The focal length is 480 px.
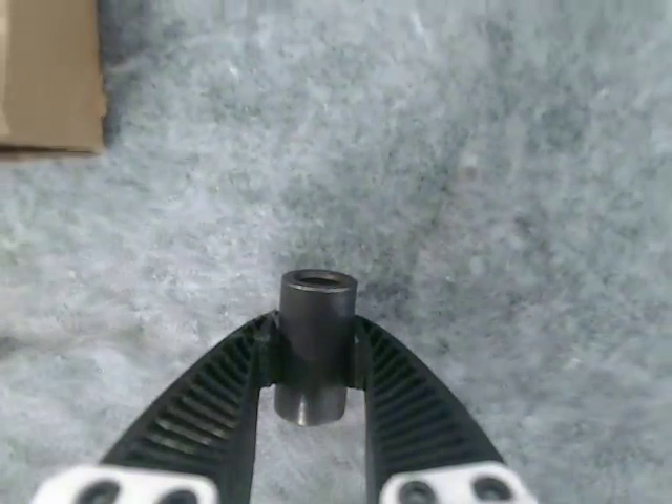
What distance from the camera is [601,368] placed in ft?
0.43

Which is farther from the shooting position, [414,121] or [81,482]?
[414,121]

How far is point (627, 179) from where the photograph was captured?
0.405 feet

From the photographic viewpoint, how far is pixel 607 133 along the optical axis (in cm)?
12.1

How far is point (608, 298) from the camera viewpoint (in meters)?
0.13

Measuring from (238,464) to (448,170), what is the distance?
8.6cm

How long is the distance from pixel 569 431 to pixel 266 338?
92 millimetres

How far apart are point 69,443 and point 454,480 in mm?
123

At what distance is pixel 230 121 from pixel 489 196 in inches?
2.81

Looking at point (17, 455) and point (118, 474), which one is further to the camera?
point (17, 455)

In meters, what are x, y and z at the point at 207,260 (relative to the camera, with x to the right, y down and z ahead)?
(-0.035, 0.004, 0.133)

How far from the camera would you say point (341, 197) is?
0.420ft

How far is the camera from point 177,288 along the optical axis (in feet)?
0.44

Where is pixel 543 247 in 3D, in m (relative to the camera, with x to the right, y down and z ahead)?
(0.057, 0.000, 0.128)

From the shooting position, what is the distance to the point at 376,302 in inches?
5.22

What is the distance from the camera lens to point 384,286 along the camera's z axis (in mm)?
132

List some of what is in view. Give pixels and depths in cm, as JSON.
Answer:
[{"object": "dark sleeve", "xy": [316, 353], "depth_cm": 11.3}]
